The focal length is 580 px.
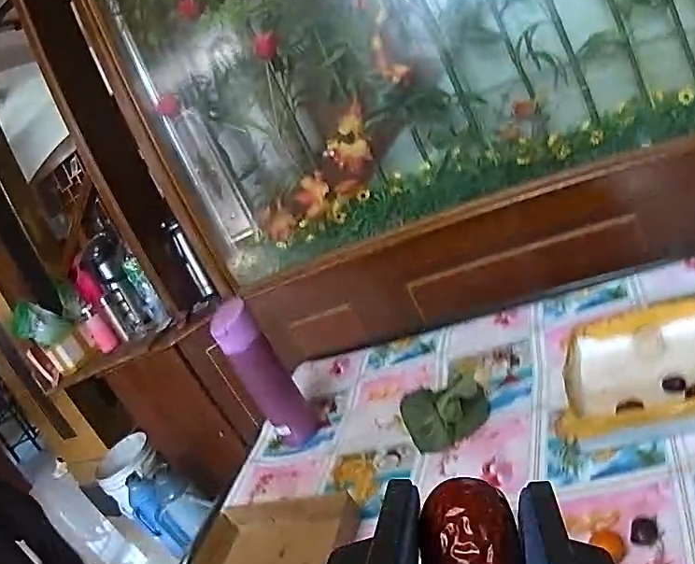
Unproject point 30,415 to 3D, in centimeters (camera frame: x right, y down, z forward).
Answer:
(-154.9, 57.0, 240.0)

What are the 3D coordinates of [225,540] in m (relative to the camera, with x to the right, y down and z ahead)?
(-0.169, 0.324, 0.678)

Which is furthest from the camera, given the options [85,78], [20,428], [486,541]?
[20,428]

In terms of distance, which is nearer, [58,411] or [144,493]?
[144,493]

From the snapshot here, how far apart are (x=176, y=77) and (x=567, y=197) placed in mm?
1207

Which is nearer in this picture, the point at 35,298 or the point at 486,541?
the point at 486,541

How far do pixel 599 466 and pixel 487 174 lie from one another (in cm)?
112.6

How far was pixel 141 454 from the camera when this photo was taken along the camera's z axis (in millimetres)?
2086

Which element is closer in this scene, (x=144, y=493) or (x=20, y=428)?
(x=144, y=493)

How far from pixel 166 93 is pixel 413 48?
0.777m

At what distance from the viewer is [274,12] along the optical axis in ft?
4.863

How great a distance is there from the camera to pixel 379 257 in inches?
63.96

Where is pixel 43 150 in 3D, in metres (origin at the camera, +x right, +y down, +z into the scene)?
(-2.802, -1.232, 4.617)

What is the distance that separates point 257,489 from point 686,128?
1.324 m

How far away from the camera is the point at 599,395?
0.596 metres

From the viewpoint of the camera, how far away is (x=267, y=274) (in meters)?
1.837

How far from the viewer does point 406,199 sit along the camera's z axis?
1619mm

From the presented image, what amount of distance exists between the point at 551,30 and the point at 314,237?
901mm

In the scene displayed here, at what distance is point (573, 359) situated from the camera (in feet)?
2.083

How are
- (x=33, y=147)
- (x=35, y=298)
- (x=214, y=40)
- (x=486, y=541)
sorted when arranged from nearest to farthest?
(x=486, y=541) → (x=214, y=40) → (x=35, y=298) → (x=33, y=147)

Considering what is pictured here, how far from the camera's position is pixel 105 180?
1.794 m

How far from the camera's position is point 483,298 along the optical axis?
5.211 ft

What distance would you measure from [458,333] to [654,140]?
899mm
